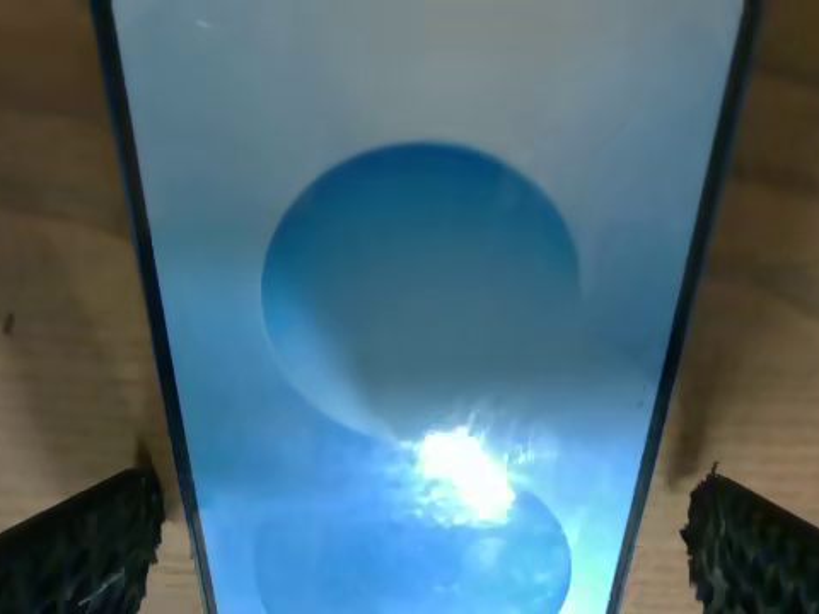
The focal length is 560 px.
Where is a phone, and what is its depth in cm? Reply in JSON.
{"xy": [422, 167], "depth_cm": 7.3}
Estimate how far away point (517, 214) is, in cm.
7.7
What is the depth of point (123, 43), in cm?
6.8
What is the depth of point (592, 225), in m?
0.08
